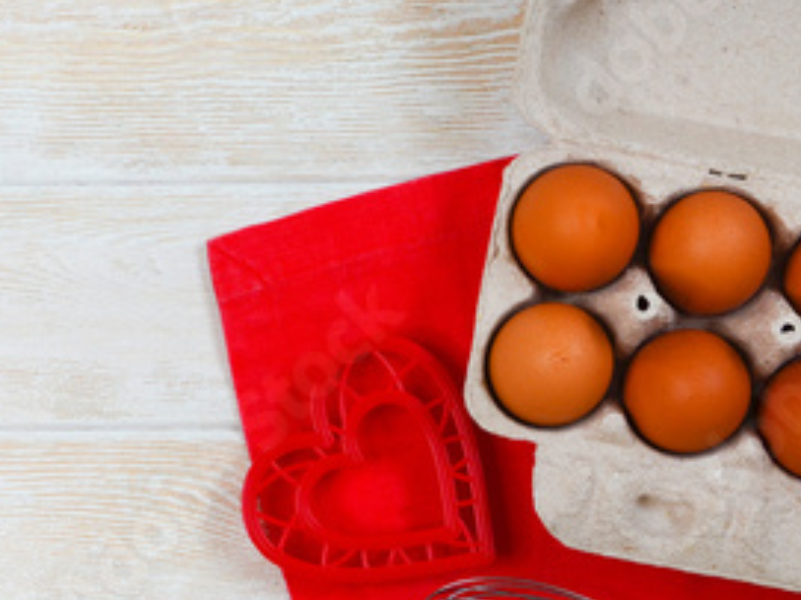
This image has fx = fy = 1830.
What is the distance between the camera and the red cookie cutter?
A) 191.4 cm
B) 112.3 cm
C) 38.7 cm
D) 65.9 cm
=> D)
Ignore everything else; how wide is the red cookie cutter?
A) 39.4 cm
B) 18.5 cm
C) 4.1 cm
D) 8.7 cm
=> D)
